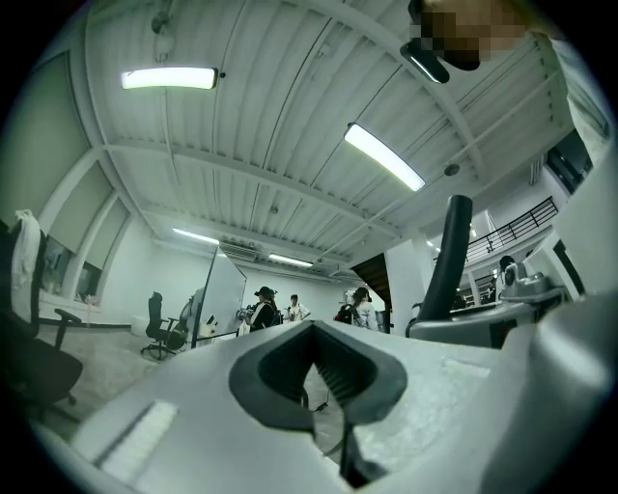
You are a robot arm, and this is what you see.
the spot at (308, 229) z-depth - 299 centimeters
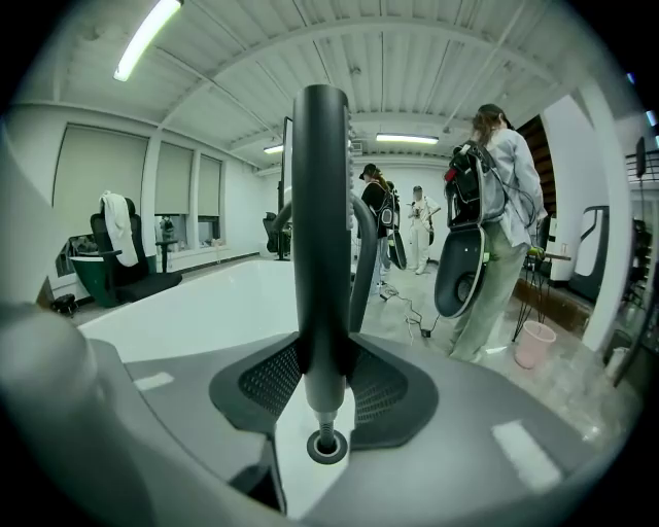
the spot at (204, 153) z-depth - 242 centimeters
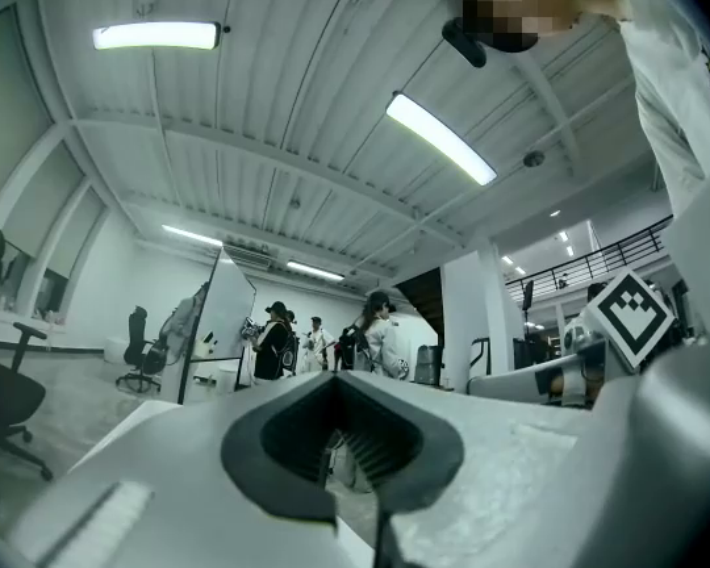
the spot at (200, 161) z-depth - 167 centimeters
